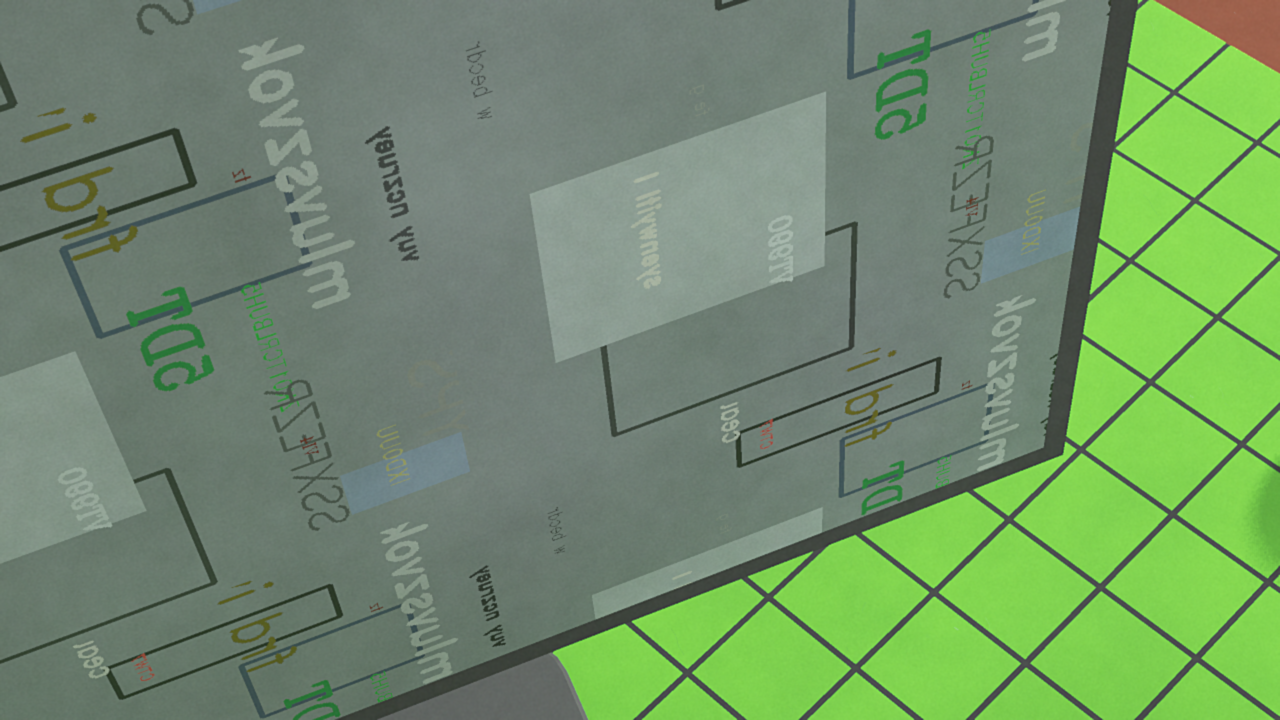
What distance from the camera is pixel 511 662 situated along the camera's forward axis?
731mm

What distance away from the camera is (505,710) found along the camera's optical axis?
87.3cm

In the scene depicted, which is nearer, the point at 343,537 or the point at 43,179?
the point at 43,179

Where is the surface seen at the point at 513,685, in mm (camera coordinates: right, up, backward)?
(-50, -128, -879)

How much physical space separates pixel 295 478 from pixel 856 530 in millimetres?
222

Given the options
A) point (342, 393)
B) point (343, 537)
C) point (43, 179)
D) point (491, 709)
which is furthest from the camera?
point (491, 709)

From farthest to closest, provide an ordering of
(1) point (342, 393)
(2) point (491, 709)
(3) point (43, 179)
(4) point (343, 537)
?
(2) point (491, 709)
(4) point (343, 537)
(1) point (342, 393)
(3) point (43, 179)

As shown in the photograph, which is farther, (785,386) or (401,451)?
(785,386)

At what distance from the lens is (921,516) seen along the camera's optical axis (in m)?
0.926

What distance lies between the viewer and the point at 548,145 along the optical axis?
0.547 metres

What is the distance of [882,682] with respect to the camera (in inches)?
34.70

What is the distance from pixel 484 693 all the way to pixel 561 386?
11.22 inches

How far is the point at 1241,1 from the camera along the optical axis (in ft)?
7.627

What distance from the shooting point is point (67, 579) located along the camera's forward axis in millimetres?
604

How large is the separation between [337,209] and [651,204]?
3.46 inches

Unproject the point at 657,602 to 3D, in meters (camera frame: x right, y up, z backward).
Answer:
(0.006, -0.080, -0.738)

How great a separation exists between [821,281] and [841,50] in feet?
0.301

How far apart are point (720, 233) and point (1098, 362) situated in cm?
40.9

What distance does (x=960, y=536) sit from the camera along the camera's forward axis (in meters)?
0.919

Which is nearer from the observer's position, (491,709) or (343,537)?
(343,537)

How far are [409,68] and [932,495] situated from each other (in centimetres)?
31.1

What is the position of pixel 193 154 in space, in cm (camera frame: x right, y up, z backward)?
(-10.1, 4.6, -50.3)

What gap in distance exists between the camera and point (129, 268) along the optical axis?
0.523m
